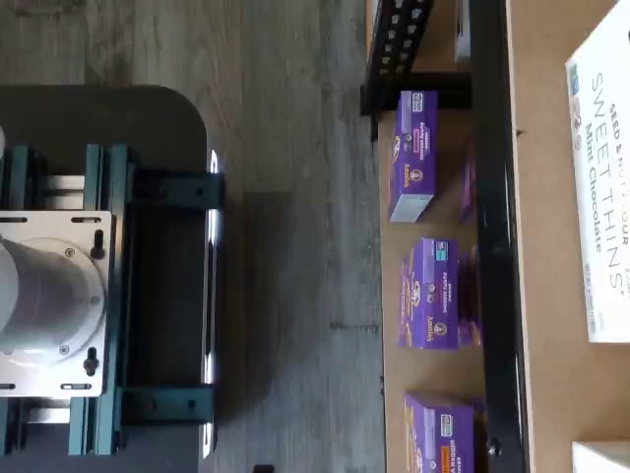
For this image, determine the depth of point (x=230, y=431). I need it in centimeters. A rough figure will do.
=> 100
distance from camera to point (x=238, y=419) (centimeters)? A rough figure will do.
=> 101
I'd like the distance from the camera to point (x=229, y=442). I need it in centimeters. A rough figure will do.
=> 100
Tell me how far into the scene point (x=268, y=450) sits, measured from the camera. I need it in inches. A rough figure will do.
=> 39
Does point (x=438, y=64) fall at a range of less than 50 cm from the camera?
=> No
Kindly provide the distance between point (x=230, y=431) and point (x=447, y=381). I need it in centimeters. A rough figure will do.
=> 37
